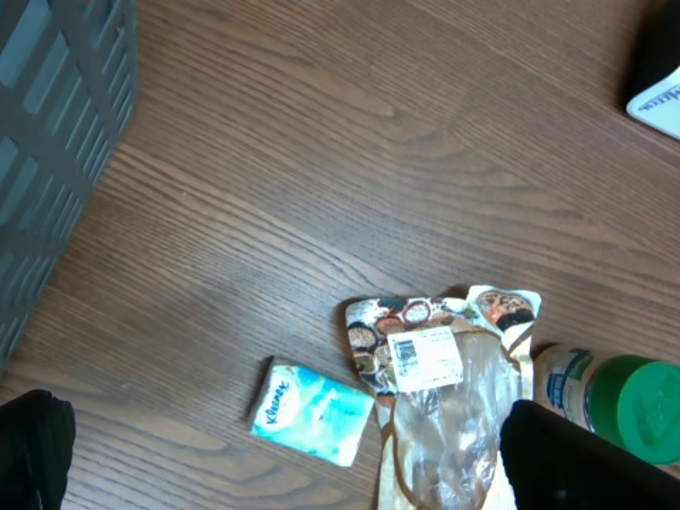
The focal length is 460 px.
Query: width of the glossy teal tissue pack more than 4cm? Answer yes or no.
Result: Yes.
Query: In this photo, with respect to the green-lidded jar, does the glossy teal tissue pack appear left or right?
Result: left
